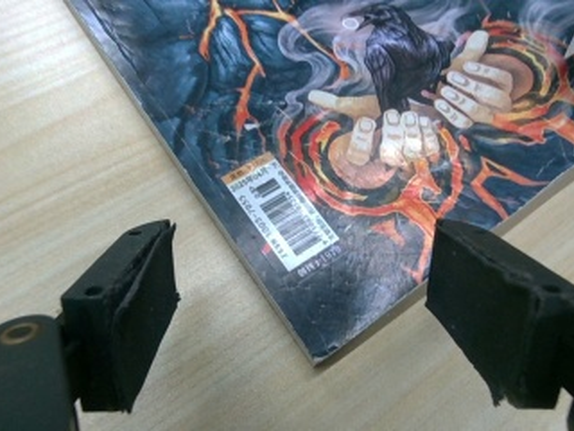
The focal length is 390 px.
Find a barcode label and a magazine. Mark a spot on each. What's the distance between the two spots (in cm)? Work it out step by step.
Barcode label: at (293, 227), depth ~ 13.4 cm
Magazine: at (356, 121), depth ~ 15.3 cm
Difference in the image plane ~ 4.8 cm
Depth difference = 15.3 - 13.4 = 1.9 cm
Distance = sqrt(difference in the image plane**2 + depth difference**2) = sqrt(4.8**2 + 1.9**2) = 5.2 cm
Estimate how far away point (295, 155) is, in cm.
14.7
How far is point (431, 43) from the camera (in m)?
0.17
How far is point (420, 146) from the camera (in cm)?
14.9
